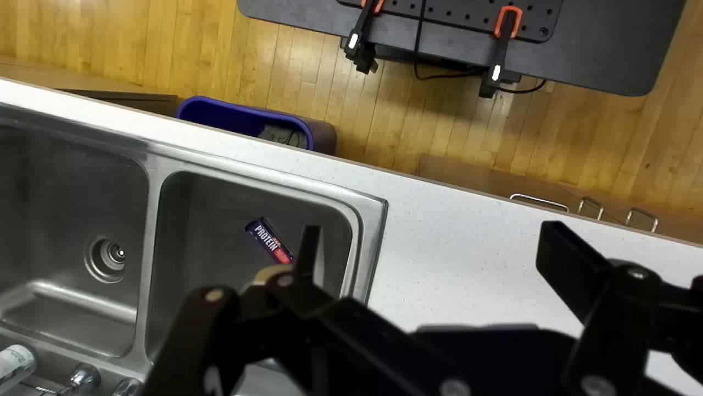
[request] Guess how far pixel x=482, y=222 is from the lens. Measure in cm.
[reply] approximately 62.8 centimeters
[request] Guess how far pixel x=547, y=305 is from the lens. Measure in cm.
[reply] approximately 64.1 centimeters
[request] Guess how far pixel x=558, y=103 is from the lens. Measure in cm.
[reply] approximately 136.5 centimeters
